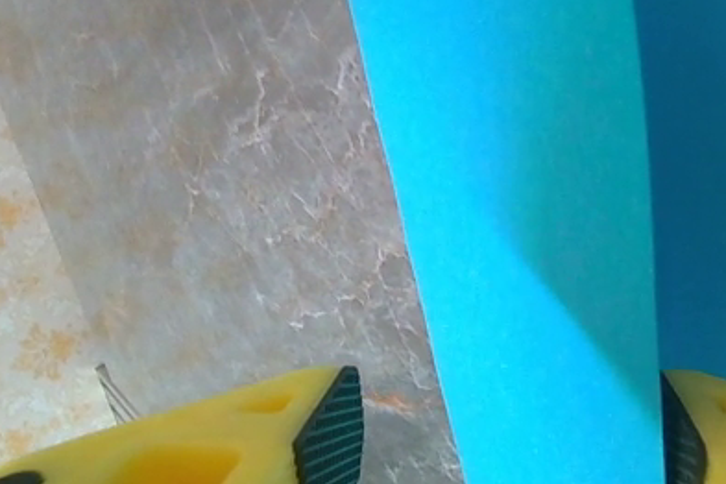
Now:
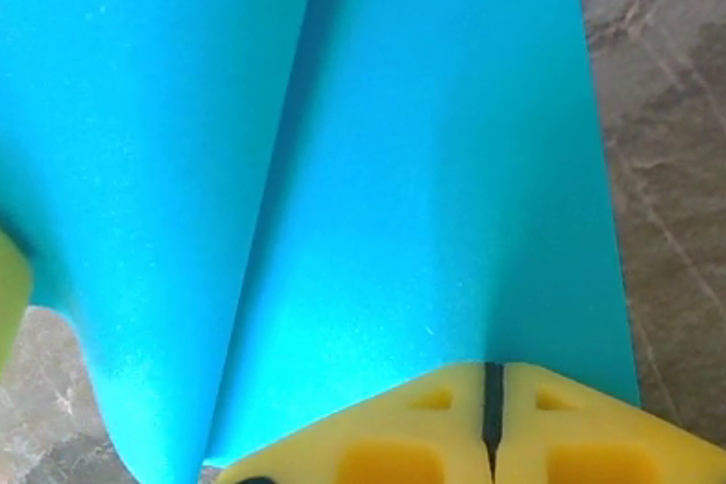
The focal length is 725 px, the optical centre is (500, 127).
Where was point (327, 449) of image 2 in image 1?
moved
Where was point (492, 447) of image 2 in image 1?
on the gripper
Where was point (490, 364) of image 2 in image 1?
on the gripper
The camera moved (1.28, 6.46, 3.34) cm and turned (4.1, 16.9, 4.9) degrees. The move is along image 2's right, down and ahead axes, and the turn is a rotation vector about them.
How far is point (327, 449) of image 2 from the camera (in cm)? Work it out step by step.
Same point in image 1: it moved, so can't triangulate
Depth by eye ≈ 6.9 cm
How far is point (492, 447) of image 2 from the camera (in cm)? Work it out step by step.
Same point in image 1: it moves with the camera, so can't triangulate
Depth by eye ≈ 6.9 cm
